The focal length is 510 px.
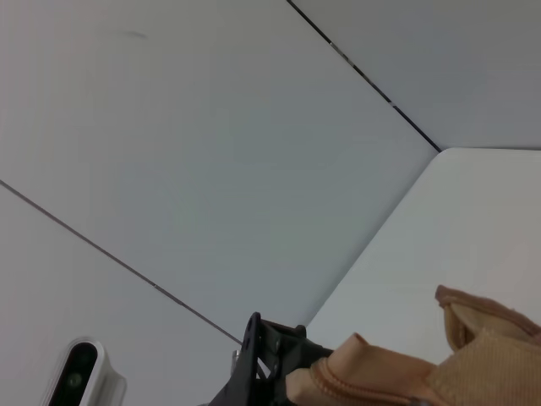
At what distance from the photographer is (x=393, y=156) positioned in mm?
750

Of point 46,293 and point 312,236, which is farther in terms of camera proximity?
point 312,236

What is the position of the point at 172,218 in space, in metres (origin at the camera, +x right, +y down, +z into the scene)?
(-0.135, 0.019, 0.666)

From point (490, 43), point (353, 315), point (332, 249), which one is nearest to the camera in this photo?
point (490, 43)

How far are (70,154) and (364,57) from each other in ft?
1.289

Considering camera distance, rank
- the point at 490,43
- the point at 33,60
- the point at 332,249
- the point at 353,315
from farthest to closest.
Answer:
the point at 332,249 > the point at 353,315 > the point at 33,60 > the point at 490,43

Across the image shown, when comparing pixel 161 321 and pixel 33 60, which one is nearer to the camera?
pixel 33 60

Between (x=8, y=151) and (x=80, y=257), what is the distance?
14.9cm

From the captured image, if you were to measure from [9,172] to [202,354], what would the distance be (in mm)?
334

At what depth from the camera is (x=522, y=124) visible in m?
0.565

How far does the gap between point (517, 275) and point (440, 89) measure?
244 mm

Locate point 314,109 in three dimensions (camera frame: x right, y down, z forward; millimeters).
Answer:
(53, -131, 708)

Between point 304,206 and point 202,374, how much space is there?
0.269 meters

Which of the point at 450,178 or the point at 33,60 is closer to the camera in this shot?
the point at 33,60

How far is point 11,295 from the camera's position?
2.028ft

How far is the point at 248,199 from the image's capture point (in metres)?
0.694

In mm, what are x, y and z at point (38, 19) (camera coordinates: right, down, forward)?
(-272, -211, 591)

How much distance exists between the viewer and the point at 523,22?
43.5 cm

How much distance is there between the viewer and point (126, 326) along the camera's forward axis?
0.662 meters

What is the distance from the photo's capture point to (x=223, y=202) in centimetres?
68.4

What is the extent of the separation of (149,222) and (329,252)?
0.258 m

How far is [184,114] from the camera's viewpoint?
0.655 meters

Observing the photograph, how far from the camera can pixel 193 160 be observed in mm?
665
